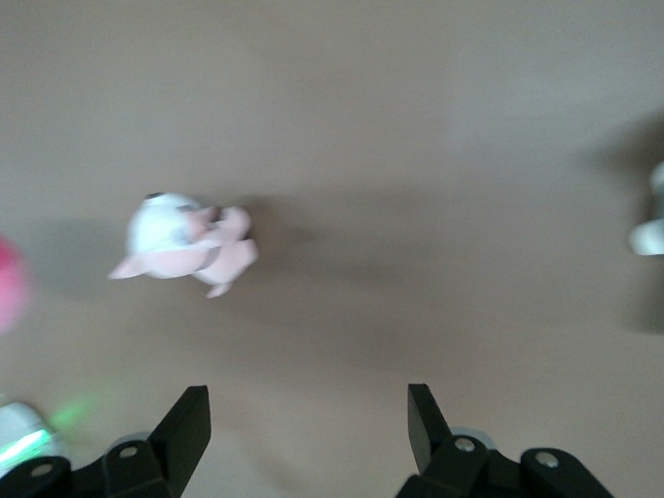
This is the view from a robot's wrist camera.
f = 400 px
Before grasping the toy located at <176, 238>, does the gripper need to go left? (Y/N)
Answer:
Y.
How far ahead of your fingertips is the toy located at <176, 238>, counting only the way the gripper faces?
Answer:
34.7 cm.
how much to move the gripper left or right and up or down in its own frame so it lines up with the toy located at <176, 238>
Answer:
18.4 cm left, 3.6 cm up.
